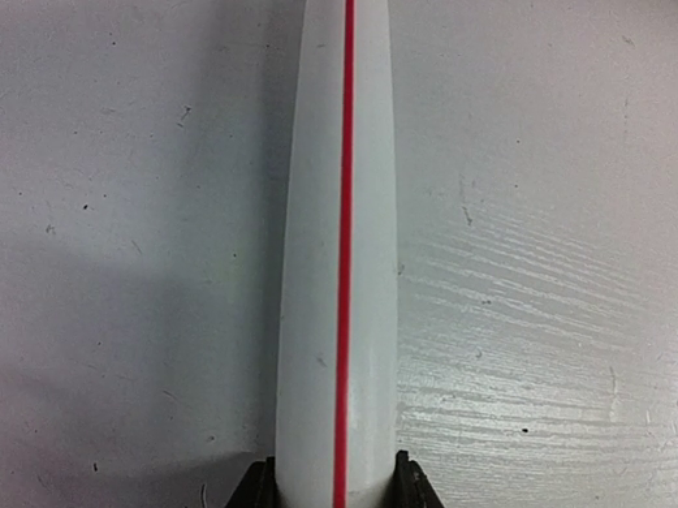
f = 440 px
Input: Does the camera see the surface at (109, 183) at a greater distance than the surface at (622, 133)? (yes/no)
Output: No.
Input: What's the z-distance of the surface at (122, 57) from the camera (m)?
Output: Approximately 0.127 metres.
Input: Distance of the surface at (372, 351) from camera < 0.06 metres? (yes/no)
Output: No.
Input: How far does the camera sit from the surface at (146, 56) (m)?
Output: Approximately 0.127 metres.
